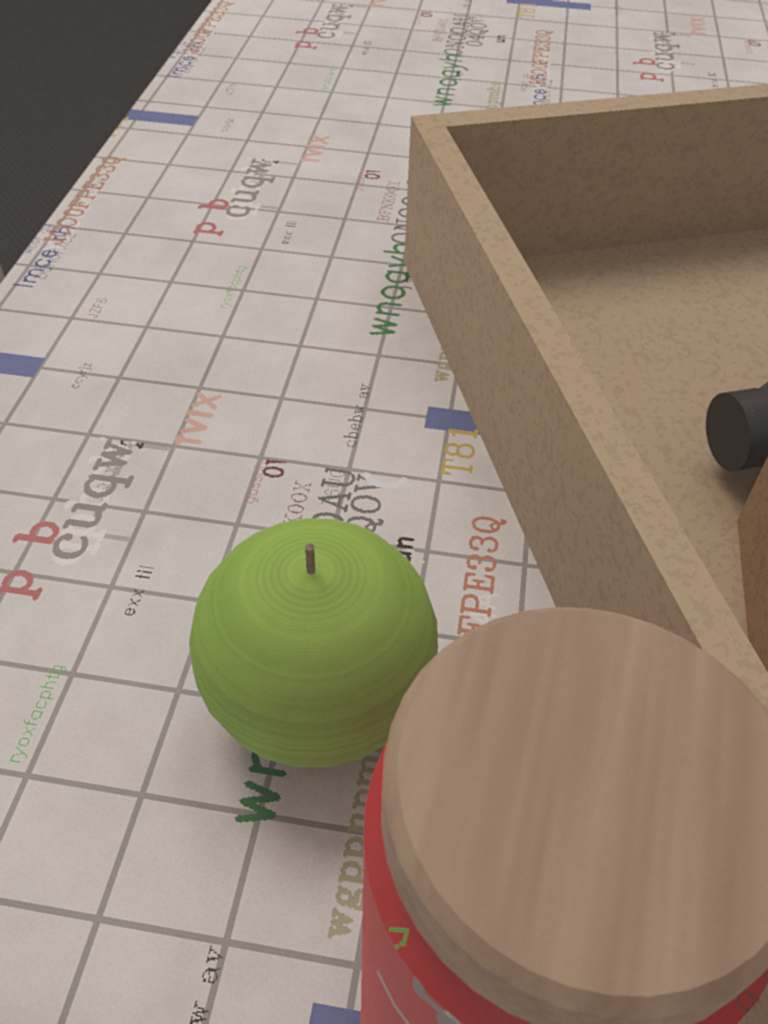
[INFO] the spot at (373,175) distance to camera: 519 mm
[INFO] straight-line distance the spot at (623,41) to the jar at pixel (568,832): 661 mm
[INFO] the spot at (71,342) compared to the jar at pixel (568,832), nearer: The jar at pixel (568,832)
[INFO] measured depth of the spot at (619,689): 138 mm
